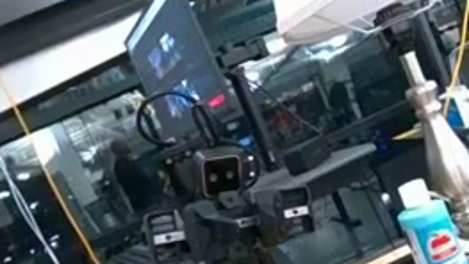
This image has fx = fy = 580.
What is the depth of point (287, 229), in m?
0.623
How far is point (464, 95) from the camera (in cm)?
246.5
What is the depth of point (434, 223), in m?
0.587
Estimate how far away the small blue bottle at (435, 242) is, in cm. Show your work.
True size: about 4.6 cm
Opposite edges: (413, 252), (456, 234)
Size in pixels = sqrt((456 - 413)^2 + (252 - 234)^2) = 47 px
Distance = focal length * true size / size in pixels = 580 * 4.6 / 47 = 56.8 cm
